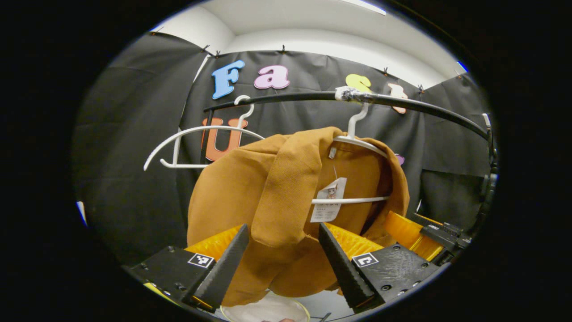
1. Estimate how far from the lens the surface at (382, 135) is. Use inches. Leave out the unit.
25.8
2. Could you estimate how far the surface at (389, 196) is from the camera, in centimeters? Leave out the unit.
17.7
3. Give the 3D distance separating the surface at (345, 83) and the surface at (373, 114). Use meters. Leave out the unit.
0.263
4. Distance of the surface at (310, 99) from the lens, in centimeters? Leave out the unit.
19.8
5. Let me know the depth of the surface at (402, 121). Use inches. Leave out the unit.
24.0
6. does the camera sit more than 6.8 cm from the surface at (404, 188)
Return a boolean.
True
